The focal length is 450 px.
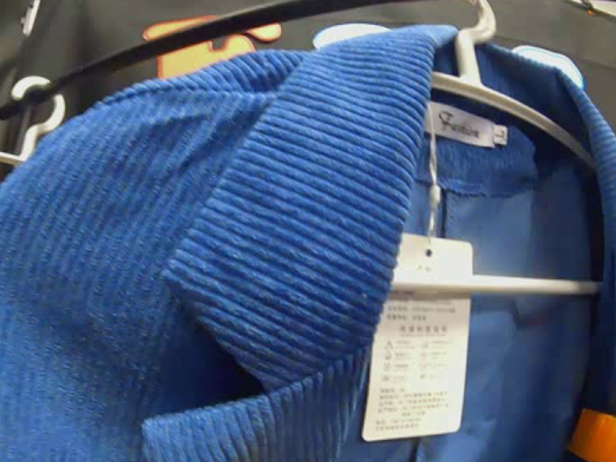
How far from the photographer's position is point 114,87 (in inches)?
31.61

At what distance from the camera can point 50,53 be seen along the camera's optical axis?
826mm

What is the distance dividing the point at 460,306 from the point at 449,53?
0.132m

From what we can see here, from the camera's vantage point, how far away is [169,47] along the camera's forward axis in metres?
0.272

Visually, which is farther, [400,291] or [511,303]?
[511,303]

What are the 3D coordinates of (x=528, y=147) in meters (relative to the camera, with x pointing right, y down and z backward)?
(0.116, -0.051, -0.206)

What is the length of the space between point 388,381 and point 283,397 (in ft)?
0.246

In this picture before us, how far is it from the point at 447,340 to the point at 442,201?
6.5 centimetres

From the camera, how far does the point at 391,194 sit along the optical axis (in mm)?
109

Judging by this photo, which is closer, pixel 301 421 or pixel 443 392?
pixel 301 421

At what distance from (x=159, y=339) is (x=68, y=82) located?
1.025 feet

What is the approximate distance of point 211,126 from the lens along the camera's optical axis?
13.0 centimetres

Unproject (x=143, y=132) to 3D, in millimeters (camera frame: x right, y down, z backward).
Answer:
(-48, -35, -124)

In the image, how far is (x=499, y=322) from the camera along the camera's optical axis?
0.192 meters

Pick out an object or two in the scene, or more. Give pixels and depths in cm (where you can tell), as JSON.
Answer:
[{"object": "blue corduroy jacket", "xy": [107, 298]}, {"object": "paper tag", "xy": [421, 350], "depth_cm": 16.6}]

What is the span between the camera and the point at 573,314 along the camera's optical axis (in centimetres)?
19.8

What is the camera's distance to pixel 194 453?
3.64 inches

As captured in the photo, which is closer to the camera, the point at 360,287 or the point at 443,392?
the point at 360,287
